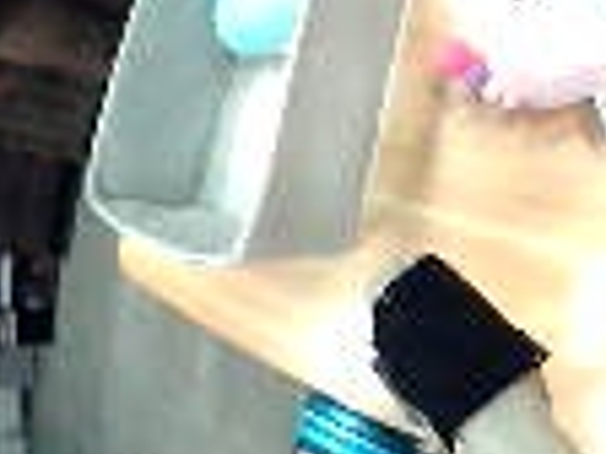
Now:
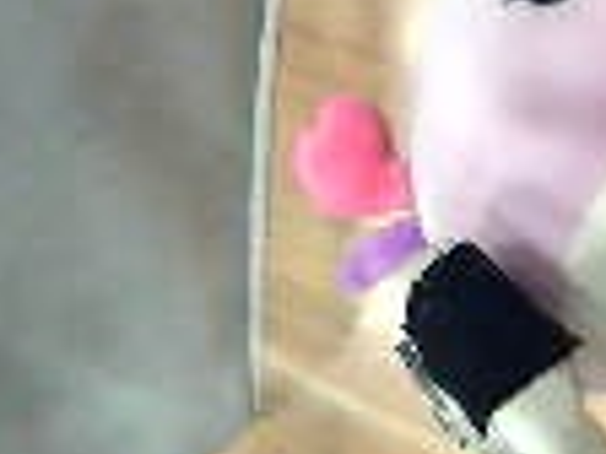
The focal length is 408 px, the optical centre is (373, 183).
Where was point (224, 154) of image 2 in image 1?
[382, 70]
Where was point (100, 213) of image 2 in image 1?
[351, 61]
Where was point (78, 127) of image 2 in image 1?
[355, 25]
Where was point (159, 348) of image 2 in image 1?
[345, 142]
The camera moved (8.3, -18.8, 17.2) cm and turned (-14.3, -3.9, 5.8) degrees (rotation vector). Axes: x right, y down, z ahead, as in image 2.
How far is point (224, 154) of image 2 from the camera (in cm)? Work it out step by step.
In image 1: (382, 70)
Lens distortion: small
With the camera's turn undone = (382, 70) rotated by (14.3, 3.9, -5.8) degrees = (394, -53)
Parallax in y = -53 − 154 = -207 px
Pixels from centre = -53 − 183 = -236 px
Depth = (focal length × move down − pixels from centre × move ahead) / parallax = (408 × (-18.8) − (-236) × 17.2) / (-207) = (-7670.4 − (-4059.2)) / (-207) = -3611.2 / (-207) = 17.4 cm
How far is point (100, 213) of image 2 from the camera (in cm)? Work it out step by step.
In image 1: (351, 61)
Lens distortion: too large to triangulate
Depth ≈ 12.3 cm
